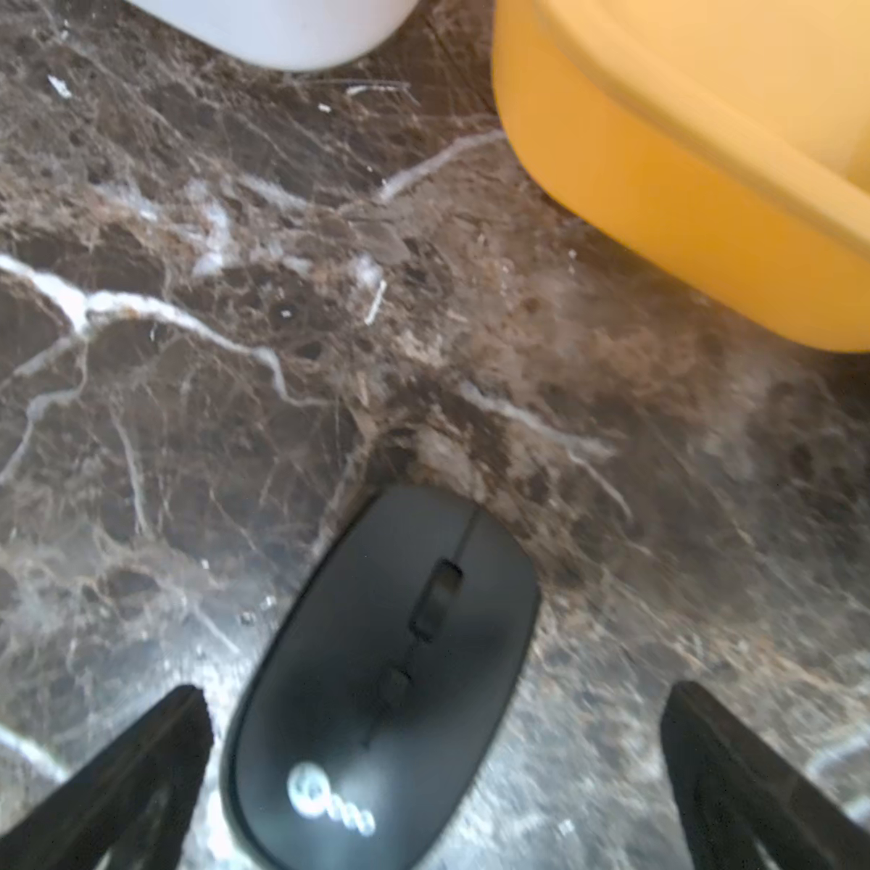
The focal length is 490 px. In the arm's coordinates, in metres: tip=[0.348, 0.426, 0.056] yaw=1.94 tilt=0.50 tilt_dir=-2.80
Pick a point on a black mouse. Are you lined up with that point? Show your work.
Black mouse: at (369, 714)
Where the gripper would land: (436, 645)
Offset right in the picture ≈ -0.018 m
Offset up in the picture ≈ -0.016 m
Picture right, in the arm's axes = (cos(yaw), sin(yaw)) = (cos(1.94), sin(1.94)) = (-0.361, 0.933)
Picture up, in the arm's axes = (-sin(yaw), cos(yaw)) = (-0.933, -0.361)
Move = offset right * picture right + offset up * picture up = -0.018 * (-0.361, 0.933) + (-0.016) * (-0.933, -0.361) = (0.021, -0.011) m
New position = tip + move = (0.348, 0.426) + (0.021, -0.011) = (0.369, 0.415) m
Length of the move = sqrt(0.021^2 + (-0.011)^2) = 0.024 m
Lined up (within 0.02 m)? 0.024 >= 0.02, so no
